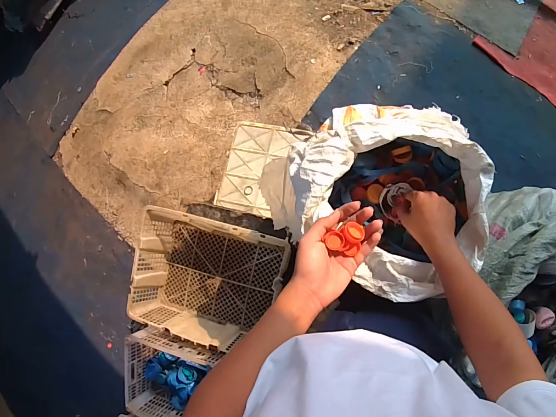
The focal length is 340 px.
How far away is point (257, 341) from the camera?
0.421 m

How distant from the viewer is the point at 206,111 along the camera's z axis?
1.658 metres

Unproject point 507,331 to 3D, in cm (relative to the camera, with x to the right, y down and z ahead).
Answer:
(28.4, 14.8, 32.7)

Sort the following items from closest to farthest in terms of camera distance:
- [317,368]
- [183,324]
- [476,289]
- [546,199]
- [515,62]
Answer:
[317,368] → [476,289] → [546,199] → [183,324] → [515,62]

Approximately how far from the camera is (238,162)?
1.224 m

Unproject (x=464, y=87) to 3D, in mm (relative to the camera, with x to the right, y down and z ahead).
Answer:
(875, -631, 1400)

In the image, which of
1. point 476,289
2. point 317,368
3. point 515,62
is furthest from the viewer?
point 515,62

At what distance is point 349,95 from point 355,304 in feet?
3.869

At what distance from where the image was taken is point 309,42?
154.4 centimetres

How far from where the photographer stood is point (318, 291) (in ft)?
1.426

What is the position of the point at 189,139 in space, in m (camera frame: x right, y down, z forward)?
(-0.451, -0.353, 1.633)

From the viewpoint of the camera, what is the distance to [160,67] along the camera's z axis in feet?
5.559

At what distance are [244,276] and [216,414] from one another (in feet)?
2.250

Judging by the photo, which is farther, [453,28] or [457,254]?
[453,28]

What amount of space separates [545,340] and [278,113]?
1391 millimetres

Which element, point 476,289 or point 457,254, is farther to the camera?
point 457,254

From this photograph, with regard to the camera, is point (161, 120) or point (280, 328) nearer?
point (280, 328)

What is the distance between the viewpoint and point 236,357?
16.38 inches

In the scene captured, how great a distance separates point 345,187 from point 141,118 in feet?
4.758

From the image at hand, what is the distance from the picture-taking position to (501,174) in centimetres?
126.8

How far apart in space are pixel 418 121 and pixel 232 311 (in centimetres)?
81.0

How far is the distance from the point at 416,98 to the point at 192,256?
1.209m

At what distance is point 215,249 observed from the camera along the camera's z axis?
42.43 inches
